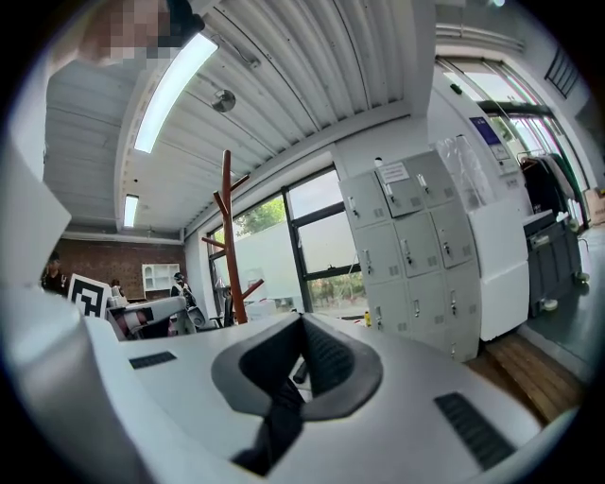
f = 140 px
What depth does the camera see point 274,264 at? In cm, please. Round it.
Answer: 239 centimetres.
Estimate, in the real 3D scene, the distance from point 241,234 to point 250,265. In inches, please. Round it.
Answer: 27 inches.
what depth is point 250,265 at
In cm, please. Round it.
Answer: 266 centimetres.
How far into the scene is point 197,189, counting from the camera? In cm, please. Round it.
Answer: 220 centimetres.
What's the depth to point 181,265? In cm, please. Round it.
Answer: 328 centimetres.
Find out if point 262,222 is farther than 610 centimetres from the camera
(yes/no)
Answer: No.
